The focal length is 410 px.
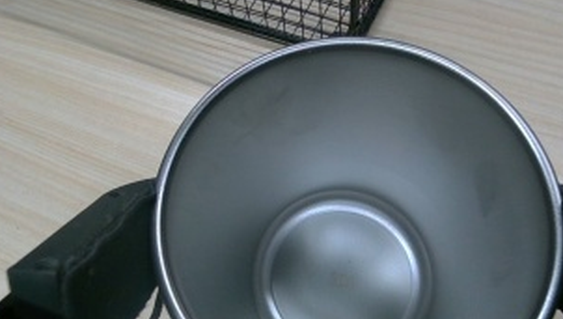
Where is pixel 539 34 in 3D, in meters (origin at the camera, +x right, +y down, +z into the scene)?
(0.171, -0.083, 0.256)

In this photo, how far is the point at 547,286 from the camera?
76 mm

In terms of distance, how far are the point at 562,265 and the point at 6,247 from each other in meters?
0.256

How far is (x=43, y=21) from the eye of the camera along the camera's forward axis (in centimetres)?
31.7

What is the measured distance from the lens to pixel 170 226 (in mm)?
90

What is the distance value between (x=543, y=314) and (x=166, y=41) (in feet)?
0.908

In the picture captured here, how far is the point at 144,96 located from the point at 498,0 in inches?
9.86

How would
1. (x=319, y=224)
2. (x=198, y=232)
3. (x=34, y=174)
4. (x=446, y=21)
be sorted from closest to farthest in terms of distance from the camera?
1. (x=198, y=232)
2. (x=319, y=224)
3. (x=34, y=174)
4. (x=446, y=21)

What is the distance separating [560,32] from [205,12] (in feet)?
0.792

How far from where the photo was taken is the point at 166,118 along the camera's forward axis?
0.257 m

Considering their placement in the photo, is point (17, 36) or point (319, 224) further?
point (17, 36)

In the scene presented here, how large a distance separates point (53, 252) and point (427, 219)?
3.40 inches

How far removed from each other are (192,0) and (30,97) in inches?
5.07

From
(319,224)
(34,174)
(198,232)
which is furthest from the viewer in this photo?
(34,174)

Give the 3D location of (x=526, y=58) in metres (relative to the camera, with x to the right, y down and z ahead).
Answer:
(0.156, -0.064, 0.248)

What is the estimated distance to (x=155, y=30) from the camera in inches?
11.73

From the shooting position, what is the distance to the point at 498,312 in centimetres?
8.2

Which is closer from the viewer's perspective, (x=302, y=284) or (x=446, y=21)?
(x=302, y=284)

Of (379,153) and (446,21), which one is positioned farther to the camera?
(446,21)

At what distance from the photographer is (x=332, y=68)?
0.324 ft

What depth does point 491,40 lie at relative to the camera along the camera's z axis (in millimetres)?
259

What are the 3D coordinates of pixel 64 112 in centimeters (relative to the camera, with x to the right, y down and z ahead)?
(-13.9, -3.0, 27.0)

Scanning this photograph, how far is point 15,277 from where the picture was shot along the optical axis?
0.059 meters
